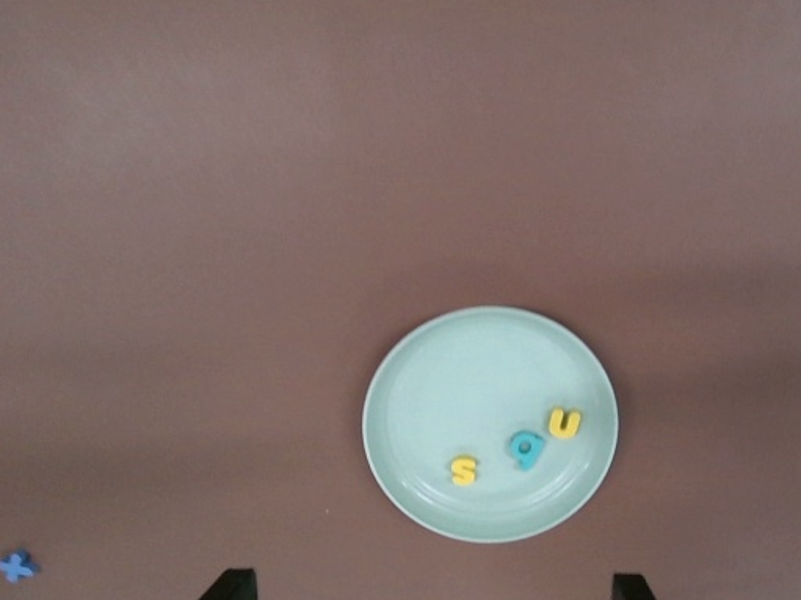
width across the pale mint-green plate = 197 millimeters
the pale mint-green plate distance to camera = 478 millimeters
